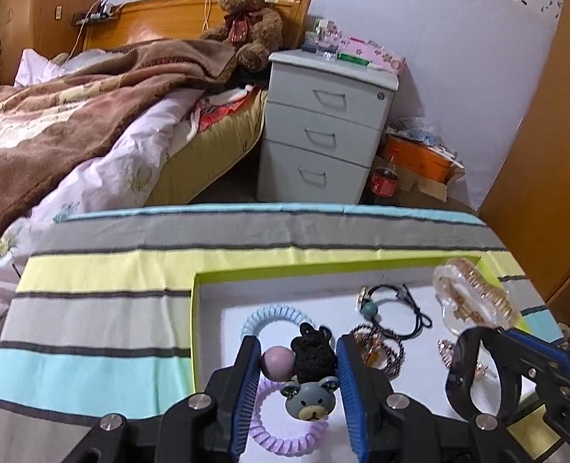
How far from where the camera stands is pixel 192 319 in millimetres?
171

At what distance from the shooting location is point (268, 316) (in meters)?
0.210

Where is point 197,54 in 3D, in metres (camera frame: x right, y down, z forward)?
(-0.295, -0.609, 0.864)

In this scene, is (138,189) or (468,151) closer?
(138,189)

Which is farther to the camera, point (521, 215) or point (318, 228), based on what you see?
point (521, 215)

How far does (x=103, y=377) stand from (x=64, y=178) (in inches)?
16.25

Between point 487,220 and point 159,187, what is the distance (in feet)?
4.335

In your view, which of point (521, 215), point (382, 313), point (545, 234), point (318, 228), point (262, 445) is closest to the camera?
point (262, 445)

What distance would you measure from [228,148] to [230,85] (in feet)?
0.917

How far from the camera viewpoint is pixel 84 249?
0.791ft

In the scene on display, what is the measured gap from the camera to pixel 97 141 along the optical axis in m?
0.535

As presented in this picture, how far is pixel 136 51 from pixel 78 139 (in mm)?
603

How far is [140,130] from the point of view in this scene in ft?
1.752

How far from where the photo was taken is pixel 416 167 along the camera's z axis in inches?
43.35

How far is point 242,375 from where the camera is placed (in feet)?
0.291

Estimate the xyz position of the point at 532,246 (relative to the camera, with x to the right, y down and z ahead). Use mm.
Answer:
(800, 20, 733)

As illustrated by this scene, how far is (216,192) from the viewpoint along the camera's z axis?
108.6 cm

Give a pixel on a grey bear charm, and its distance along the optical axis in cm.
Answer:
(310, 400), 10.0 cm
